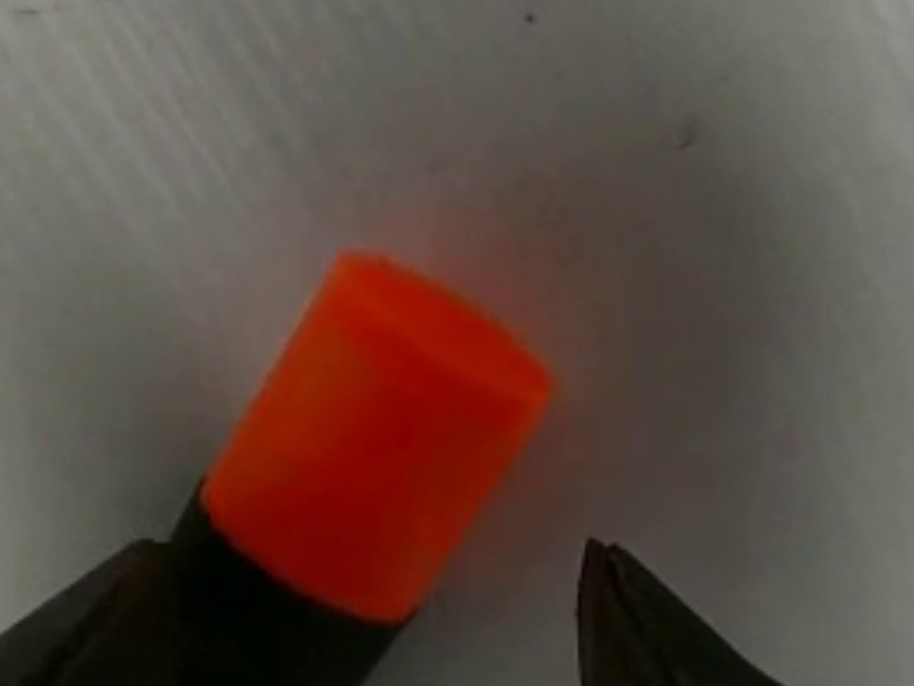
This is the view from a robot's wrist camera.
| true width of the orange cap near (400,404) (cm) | 2.6 |
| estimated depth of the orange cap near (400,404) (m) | 0.139 |
